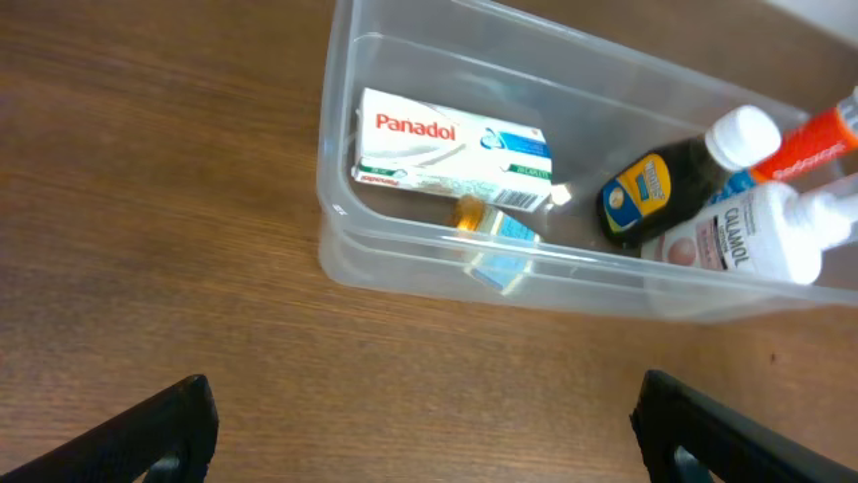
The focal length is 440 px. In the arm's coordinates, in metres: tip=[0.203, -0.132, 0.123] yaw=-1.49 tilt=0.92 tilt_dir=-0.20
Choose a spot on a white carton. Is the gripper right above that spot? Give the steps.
White carton: at (436, 149)
Where the gripper would land: (331, 416)
Gap right in the image ≈ 0.040 m
Gap up in the image ≈ 0.141 m
Image right, in the arm's axes = (cos(yaw), sin(yaw)) = (cos(-1.49), sin(-1.49)) = (0.081, -0.997)
Image up, in the arm's axes = (-sin(yaw), cos(yaw)) = (0.997, 0.081)
Move = gap right × image right + gap up × image up = 0.040 × (0.081, -0.997) + 0.141 × (0.997, 0.081) = (0.144, -0.028) m
New position = tip + move = (0.203, -0.132) + (0.144, -0.028) = (0.347, -0.160) m
Distance to move = √(0.144² + (-0.028)²) = 0.147 m
Lined up (within 0.02 m)? 0.147 ≥ 0.02, so no
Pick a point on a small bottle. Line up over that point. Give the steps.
Small bottle: at (662, 188)
Where the gripper would land: (331, 416)
Gap right in the image ≈ 0.179 m
Gap up in the image ≈ 0.132 m
Image right, in the arm's axes = (cos(yaw), sin(yaw)) = (cos(-1.49), sin(-1.49)) = (0.081, -0.997)
Image up, in the arm's axes = (-sin(yaw), cos(yaw)) = (0.997, 0.081)
Move = gap right × image right + gap up × image up = 0.179 × (0.081, -0.997) + 0.132 × (0.997, 0.081) = (0.146, -0.168) m
New position = tip + move = (0.203, -0.132) + (0.146, -0.168) = (0.349, -0.300) m
Distance to move = √(0.146² + (-0.168)²) = 0.223 m
Lined up before the move (within 0.02 m)? 0.223 ≥ 0.02, so no
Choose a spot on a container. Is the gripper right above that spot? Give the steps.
Container: at (463, 54)
Where the gripper would land: (331, 416)
Gap right in the image ≈ 0.042 m
Gap up in the image ≈ 0.180 m
Image right, in the arm's axes = (cos(yaw), sin(yaw)) = (cos(-1.49), sin(-1.49)) = (0.081, -0.997)
Image up, in the arm's axes = (-sin(yaw), cos(yaw)) = (0.997, 0.081)
Move = gap right × image right + gap up × image up = 0.042 × (0.081, -0.997) + 0.180 × (0.997, 0.081) = (0.183, -0.027) m
New position = tip + move = (0.203, -0.132) + (0.183, -0.027) = (0.386, -0.159) m
Distance to move = √(0.183² + (-0.027)²) = 0.185 m
Lined up (within 0.02 m)? 0.185 ≥ 0.02, so no
